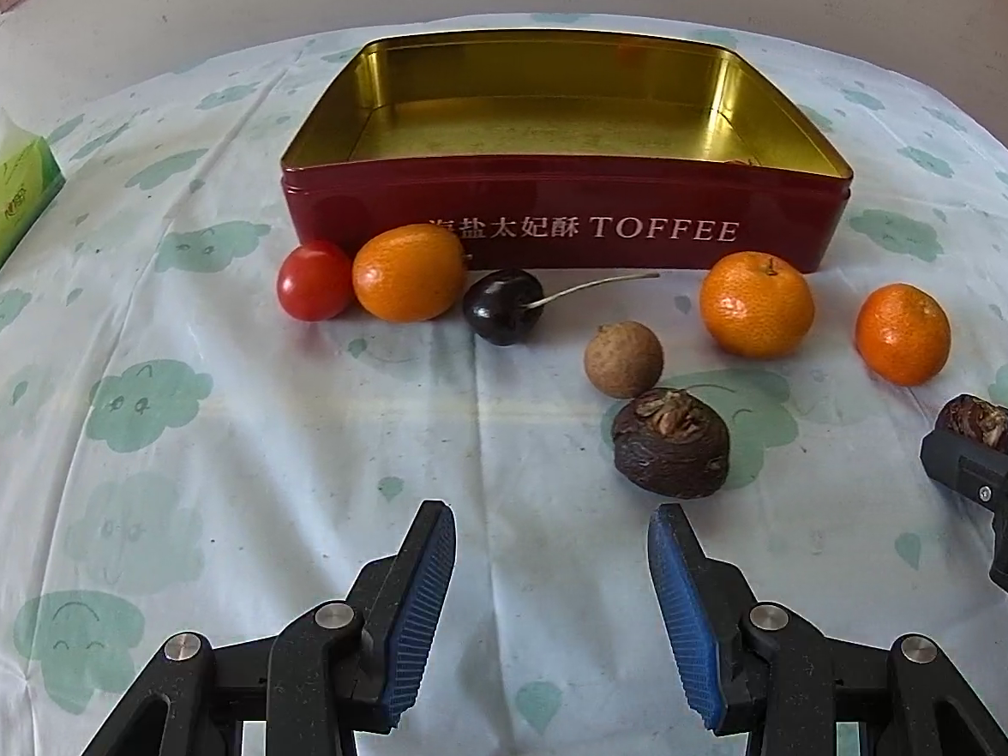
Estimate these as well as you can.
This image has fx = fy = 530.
Q1. Suppose the robot picks up the dark cherry near (501, 306), then the cherry tomato near (315, 275). Which way does its hand move between the picks, right or left?
A1. left

Q2. Using pixel coordinates with the origin at the top-left corner, does the cherry tomato near (315, 275) have a smaller x value than the dark cherry near (501, 306)?
A2. yes

